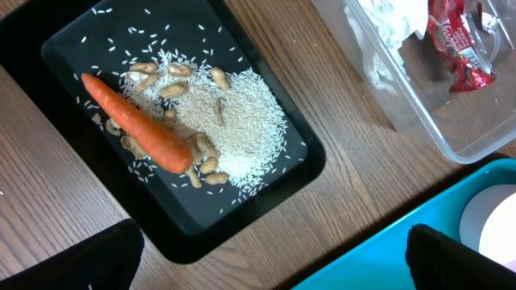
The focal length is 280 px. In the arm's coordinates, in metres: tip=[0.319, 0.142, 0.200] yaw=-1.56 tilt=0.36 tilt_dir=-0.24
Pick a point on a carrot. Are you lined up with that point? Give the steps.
Carrot: pixel (166, 148)
Where the gripper would land: (257, 147)
Gap right in the image ≈ -0.086 m
Gap up in the image ≈ 0.003 m
Image right, in the arm's axes = (cos(yaw), sin(yaw)) = (cos(-1.56), sin(-1.56)) = (0.011, -1.000)
Image up, in the arm's axes = (-sin(yaw), cos(yaw)) = (1.000, 0.011)
Move = gap right × image right + gap up × image up = -0.086 × (0.011, -1.000) + 0.003 × (1.000, 0.011) = (0.002, 0.086) m
Goal = tip + move = (0.319, 0.142) + (0.002, 0.086) = (0.321, 0.228) m
Distance to move = √(0.002² + 0.086²) = 0.086 m
Lined up (within 0.02 m)? 0.086 ≥ 0.02, so no
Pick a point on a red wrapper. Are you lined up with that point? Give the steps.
Red wrapper: pixel (449, 27)
Where the gripper would land: (257, 147)
Gap right in the image ≈ 0.173 m
Gap up in the image ≈ 0.119 m
Image right, in the arm's axes = (cos(yaw), sin(yaw)) = (cos(-1.56), sin(-1.56)) = (0.011, -1.000)
Image up, in the arm's axes = (-sin(yaw), cos(yaw)) = (1.000, 0.011)
Move = gap right × image right + gap up × image up = 0.173 × (0.011, -1.000) + 0.119 × (1.000, 0.011) = (0.121, -0.172) m
Goal = tip + move = (0.319, 0.142) + (0.121, -0.172) = (0.440, -0.030) m
Distance to move = √(0.121² + (-0.172)²) = 0.210 m
Lined up (within 0.02 m)? 0.210 ≥ 0.02, so no
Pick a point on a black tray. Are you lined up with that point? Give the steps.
Black tray: pixel (170, 224)
Where the gripper would land: (257, 147)
Gap right in the image ≈ -0.094 m
Gap up in the image ≈ -0.085 m
Image right, in the arm's axes = (cos(yaw), sin(yaw)) = (cos(-1.56), sin(-1.56)) = (0.011, -1.000)
Image up, in the arm's axes = (-sin(yaw), cos(yaw)) = (1.000, 0.011)
Move = gap right × image right + gap up × image up = -0.094 × (0.011, -1.000) + (-0.085) × (1.000, 0.011) = (-0.086, 0.093) m
Goal = tip + move = (0.319, 0.142) + (-0.086, 0.093) = (0.233, 0.235) m
Distance to move = √((-0.086)² + 0.093²) = 0.127 m
Lined up (within 0.02 m)? 0.127 ≥ 0.02, so no
